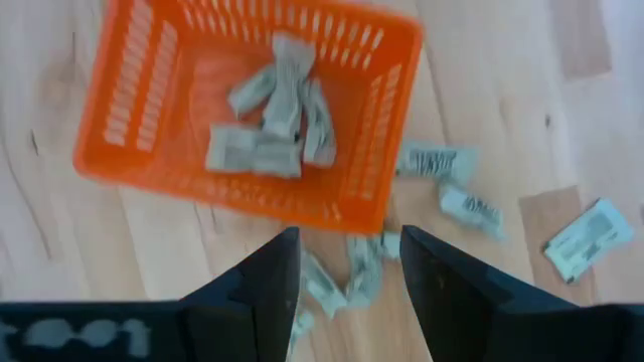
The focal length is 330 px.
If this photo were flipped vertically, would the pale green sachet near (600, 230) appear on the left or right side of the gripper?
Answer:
Right
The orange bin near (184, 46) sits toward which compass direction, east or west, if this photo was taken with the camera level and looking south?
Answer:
East
